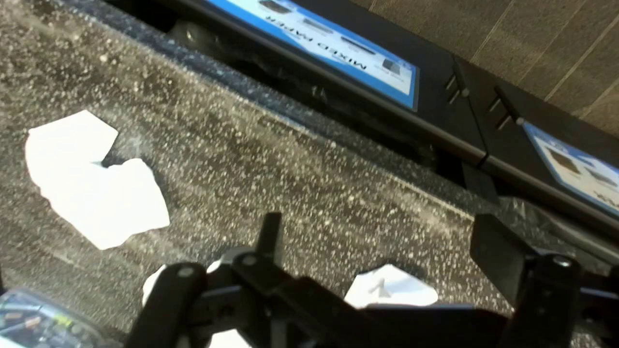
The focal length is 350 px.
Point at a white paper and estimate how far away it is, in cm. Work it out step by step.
Position in the image: (108, 201)
Edge pixels: (44, 125), (140, 232)
Span in pixels = √((140 - 44)² + (232 - 125)²) = 144 px
True span ≈ 11.4 cm
Depth = focal length × true span / span in pixels = 350 × 11.4 / 144 = 27.7 cm
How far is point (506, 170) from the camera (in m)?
0.40
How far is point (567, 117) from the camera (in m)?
0.84
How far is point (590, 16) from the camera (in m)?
0.83
